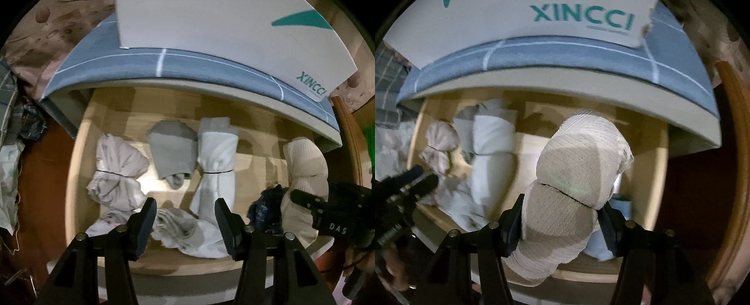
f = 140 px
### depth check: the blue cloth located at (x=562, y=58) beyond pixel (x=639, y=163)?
Nope

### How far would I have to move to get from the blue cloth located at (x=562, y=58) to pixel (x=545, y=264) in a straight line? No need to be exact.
The blue cloth located at (x=562, y=58) and pixel (x=545, y=264) sit about 123 mm from each other.

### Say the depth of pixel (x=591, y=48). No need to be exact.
Looking through the camera, pixel (x=591, y=48) is about 64 mm away.

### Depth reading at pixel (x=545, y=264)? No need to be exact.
From where the picture was taken, pixel (x=545, y=264) is about 75 mm away.

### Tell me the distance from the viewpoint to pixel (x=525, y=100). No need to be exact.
In this image, the depth of pixel (x=525, y=100) is roughly 218 mm.

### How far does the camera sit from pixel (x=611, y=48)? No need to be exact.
Pixel (x=611, y=48) has a depth from the camera of 63 mm.

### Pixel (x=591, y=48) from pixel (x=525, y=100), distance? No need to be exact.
distance from pixel (x=591, y=48) to pixel (x=525, y=100) is roughly 175 mm

